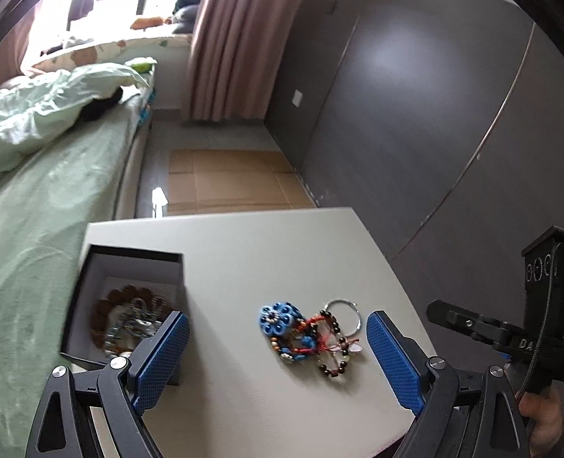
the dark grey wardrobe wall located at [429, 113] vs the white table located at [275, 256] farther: the dark grey wardrobe wall
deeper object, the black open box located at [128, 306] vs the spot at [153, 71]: the spot at [153, 71]
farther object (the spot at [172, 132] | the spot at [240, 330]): the spot at [172, 132]
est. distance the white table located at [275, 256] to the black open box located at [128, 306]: 18.6 centimeters
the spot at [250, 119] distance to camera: 162.7 centimeters
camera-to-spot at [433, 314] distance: 14.1 centimeters
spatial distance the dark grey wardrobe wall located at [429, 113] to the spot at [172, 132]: 137.8 centimeters
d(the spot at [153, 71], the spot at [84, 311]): 126.3 centimeters
